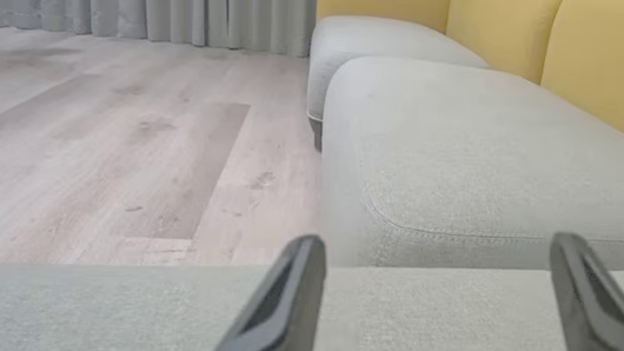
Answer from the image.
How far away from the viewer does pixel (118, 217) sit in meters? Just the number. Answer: 1.34
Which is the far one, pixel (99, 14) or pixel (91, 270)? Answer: pixel (99, 14)
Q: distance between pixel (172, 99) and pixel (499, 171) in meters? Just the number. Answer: 1.84
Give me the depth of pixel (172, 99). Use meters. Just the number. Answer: 2.34
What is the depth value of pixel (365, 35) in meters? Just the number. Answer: 1.99
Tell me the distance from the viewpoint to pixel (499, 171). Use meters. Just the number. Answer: 0.68
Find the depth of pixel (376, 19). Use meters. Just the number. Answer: 2.50
